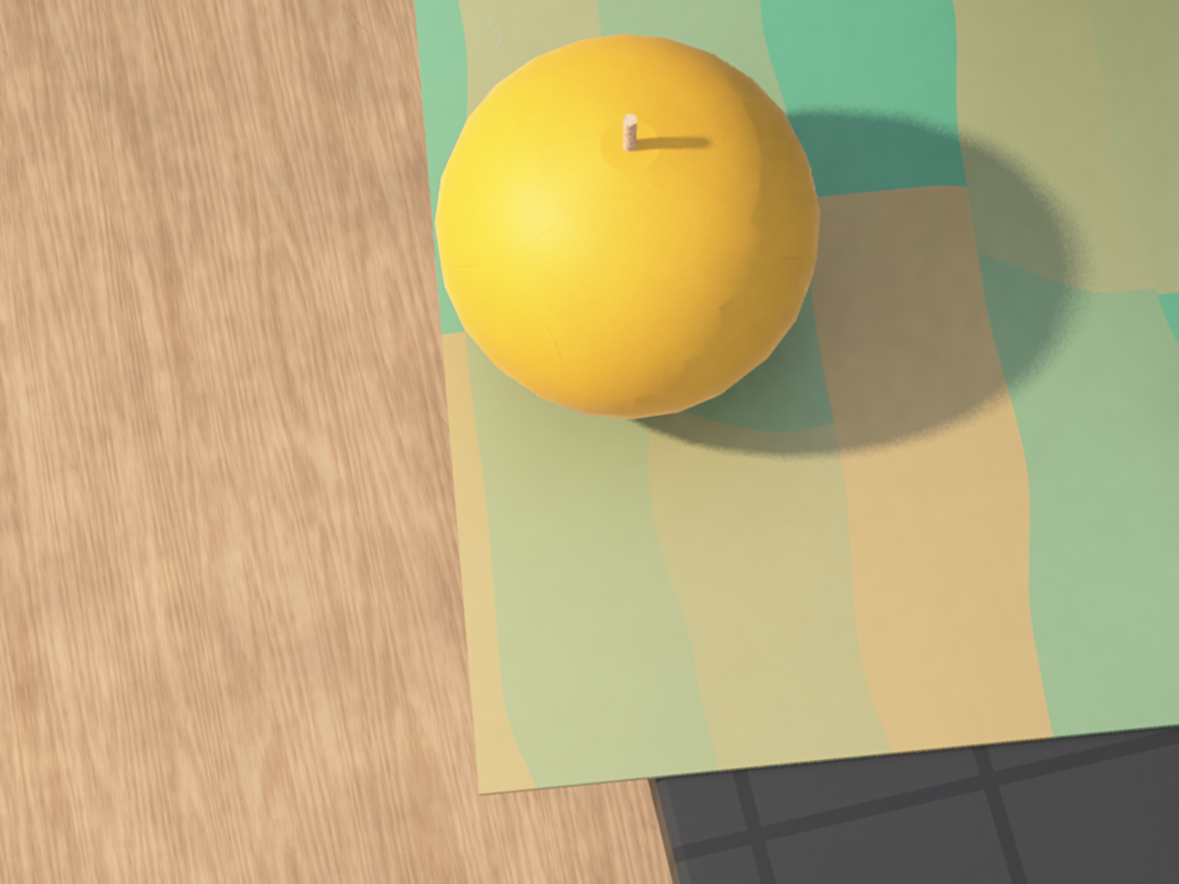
**Okay, point (551, 331) versus point (1088, 265): which one's closer to the camera? Answer in a sentence.**
Point (551, 331) is nearer.

**how far is it point (551, 331) to point (795, 156)
Answer in meters. Tell me briefly.**
Roughly 0.060 m.

**please estimate depth for point (757, 469)
Answer in meters. Tell me briefly.**
Approximately 0.445 m.

